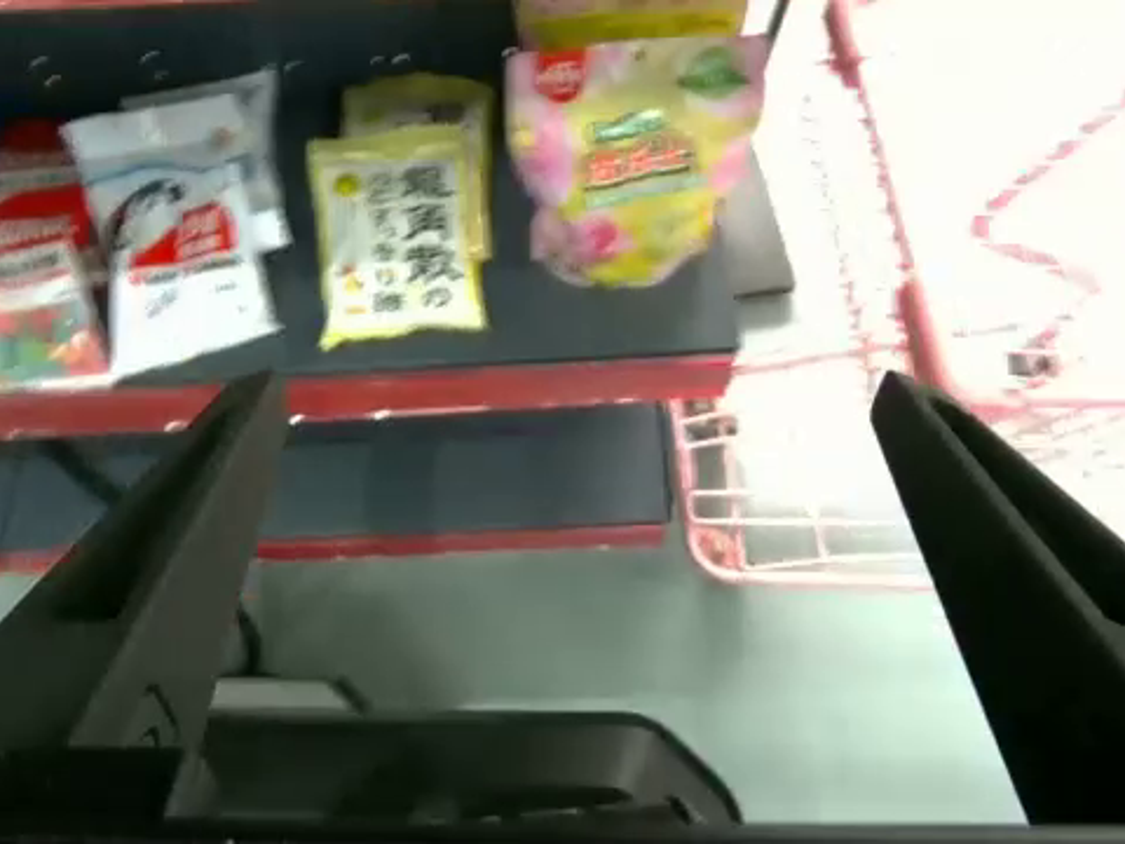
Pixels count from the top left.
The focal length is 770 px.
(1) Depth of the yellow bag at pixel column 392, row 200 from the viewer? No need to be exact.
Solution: Looks like 64 cm.
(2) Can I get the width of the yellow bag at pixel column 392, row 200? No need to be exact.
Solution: About 12 cm, judging by the image.
